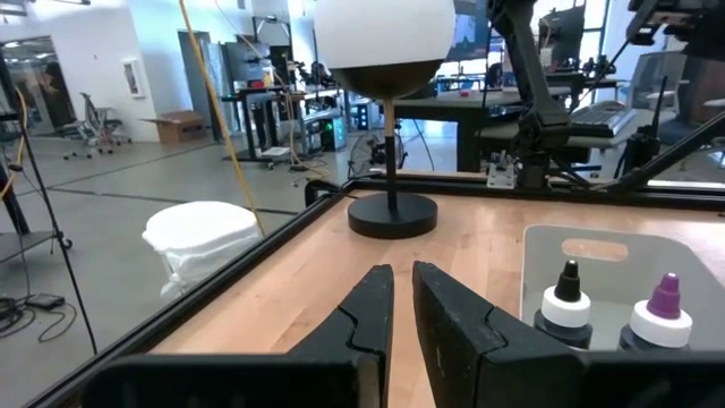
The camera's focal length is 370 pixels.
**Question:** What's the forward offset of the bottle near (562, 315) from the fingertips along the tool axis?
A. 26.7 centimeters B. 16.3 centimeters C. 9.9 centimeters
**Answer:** C

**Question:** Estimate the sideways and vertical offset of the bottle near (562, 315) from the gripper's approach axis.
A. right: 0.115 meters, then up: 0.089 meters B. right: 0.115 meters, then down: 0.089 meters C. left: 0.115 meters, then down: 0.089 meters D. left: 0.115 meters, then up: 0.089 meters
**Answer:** B

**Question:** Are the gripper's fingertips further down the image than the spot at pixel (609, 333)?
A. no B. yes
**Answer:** A

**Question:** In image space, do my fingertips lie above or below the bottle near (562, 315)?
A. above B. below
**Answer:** A

